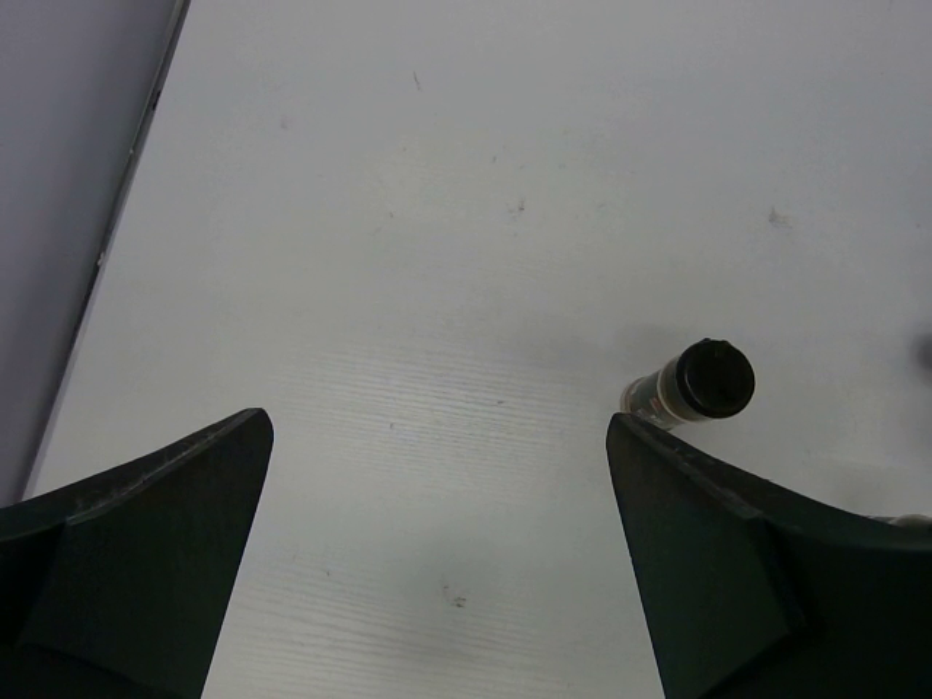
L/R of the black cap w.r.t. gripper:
right
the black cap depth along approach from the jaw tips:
10 centimeters
